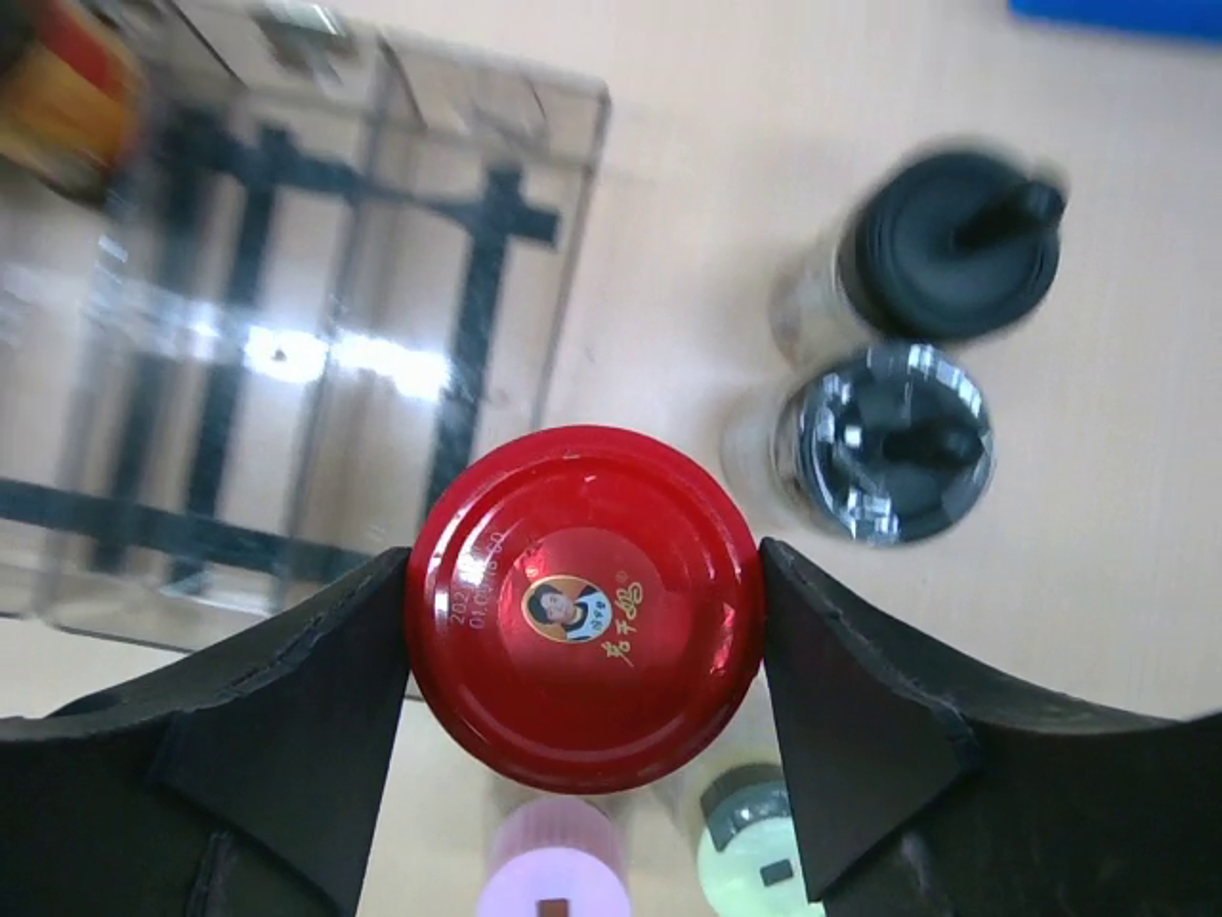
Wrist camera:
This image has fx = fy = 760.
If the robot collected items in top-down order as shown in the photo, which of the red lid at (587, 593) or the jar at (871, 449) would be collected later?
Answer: The red lid
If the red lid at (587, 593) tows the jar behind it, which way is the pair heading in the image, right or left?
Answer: Left
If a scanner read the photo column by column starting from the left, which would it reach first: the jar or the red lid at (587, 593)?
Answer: The red lid
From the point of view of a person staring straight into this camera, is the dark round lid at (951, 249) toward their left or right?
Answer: Left
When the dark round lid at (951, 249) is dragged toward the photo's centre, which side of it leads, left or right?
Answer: Left
